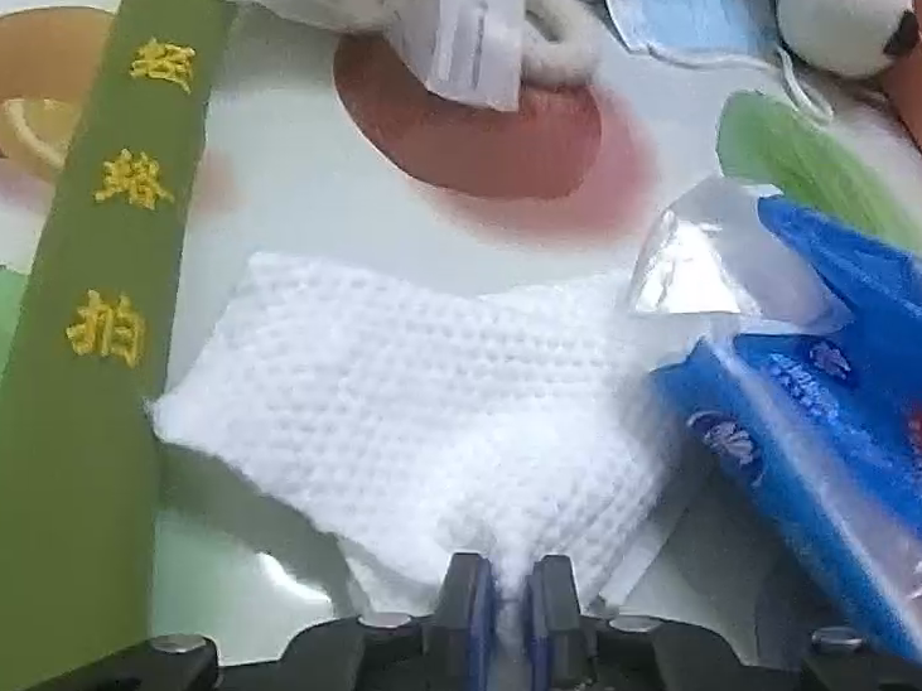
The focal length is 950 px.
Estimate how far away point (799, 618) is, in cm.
20.9
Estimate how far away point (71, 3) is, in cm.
24.1
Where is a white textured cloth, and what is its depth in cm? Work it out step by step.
Location: (416, 423)
Edge pixels: (152, 418), (677, 452)
Apparent size = √((677 − 152)² + (452 − 418)²) = 526 px
True size ≈ 10.7 cm
Distance from the camera = focal length × true size / apparent size = 950 × 10.7 / 526 = 19.3 cm
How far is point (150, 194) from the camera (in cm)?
18.4
